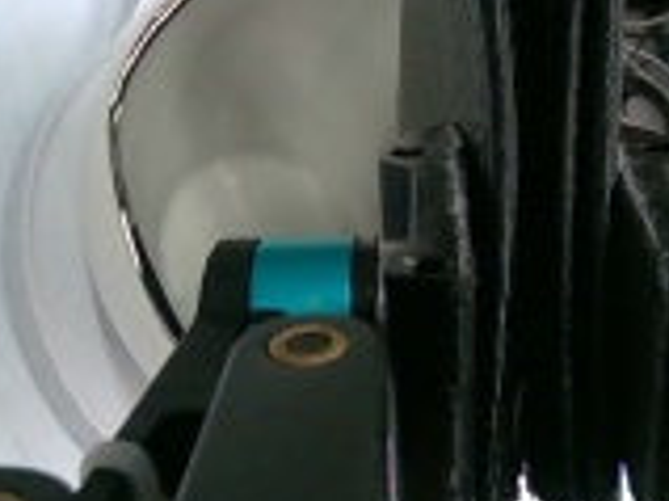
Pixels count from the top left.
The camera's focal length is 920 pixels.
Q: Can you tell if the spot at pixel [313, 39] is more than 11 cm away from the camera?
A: yes
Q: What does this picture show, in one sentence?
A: A blurry close-up of black and teal mechanical parts in front of a pale curved surface, with dark layered material on the right.
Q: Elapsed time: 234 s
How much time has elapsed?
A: 234 s
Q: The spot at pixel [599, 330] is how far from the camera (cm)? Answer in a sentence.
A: I'd estimate 8.9 cm.
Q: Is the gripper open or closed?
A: Can't tell from this view.
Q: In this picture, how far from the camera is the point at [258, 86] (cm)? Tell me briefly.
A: 26.5 cm.
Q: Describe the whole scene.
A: A dark mechanical arm with a teal cylinder and a brass-coloured ring rises from the bottom of the view. Behind it on the left is a pale, rounded surface with a thin dark curved edge, and the right side is filled with black, layered vertical material. The image is blurry, so it is hard to tell exactly what some of these things are.
